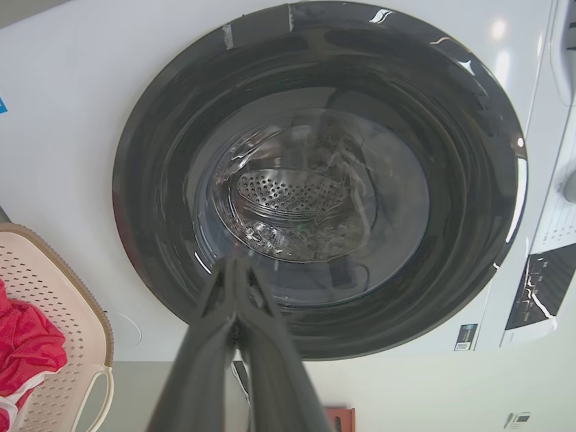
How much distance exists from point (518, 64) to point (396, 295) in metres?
0.307

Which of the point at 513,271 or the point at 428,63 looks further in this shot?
the point at 513,271

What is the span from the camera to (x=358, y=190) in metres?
0.472

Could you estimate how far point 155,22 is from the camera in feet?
1.063

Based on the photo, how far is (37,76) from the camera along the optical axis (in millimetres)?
351

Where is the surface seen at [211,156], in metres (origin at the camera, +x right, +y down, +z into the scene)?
(-0.096, -0.075, 0.414)

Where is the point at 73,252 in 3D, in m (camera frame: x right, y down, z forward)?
(-0.348, 0.060, 0.502)

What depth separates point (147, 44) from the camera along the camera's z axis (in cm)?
33.5

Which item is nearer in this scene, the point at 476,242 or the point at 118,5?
the point at 118,5

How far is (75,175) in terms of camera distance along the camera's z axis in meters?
0.422

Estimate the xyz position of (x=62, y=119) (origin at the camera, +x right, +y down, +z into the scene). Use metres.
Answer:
(-0.279, -0.121, 0.379)

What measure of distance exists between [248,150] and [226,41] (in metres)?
0.142

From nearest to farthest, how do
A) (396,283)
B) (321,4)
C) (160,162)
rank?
(321,4)
(160,162)
(396,283)

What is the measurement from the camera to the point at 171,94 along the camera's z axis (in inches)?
13.45

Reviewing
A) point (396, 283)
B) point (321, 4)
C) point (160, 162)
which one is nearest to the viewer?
point (321, 4)

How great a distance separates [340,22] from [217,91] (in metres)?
0.133

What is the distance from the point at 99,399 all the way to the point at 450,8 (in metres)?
0.644

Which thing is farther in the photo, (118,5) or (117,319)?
(117,319)

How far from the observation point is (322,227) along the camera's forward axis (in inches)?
20.09

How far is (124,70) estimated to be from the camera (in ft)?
1.144

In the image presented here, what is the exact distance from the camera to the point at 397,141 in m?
0.402

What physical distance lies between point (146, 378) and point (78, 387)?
38.3cm

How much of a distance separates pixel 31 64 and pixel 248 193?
1.007 feet
